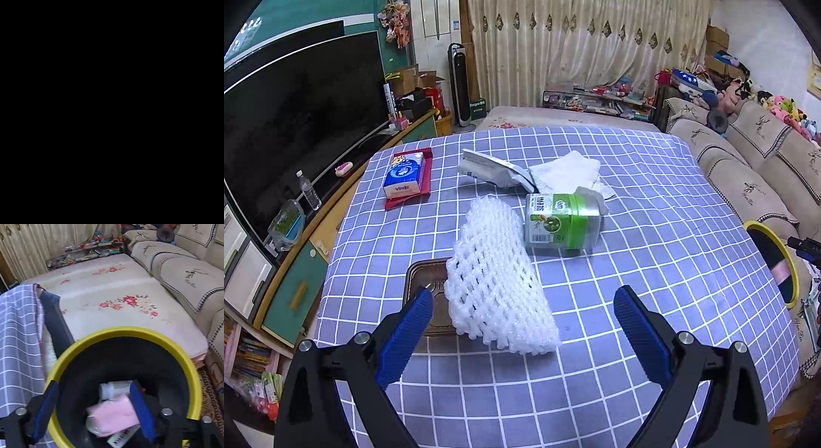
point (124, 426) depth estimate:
0.242 m
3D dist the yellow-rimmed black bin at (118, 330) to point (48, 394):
0.185 m
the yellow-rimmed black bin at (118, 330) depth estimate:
0.255 m
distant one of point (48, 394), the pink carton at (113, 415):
The pink carton at (113, 415)
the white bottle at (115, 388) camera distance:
0.315 m
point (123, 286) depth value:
1.289 m
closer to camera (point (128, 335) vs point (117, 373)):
Point (128, 335)
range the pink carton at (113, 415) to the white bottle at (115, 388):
0.068 m
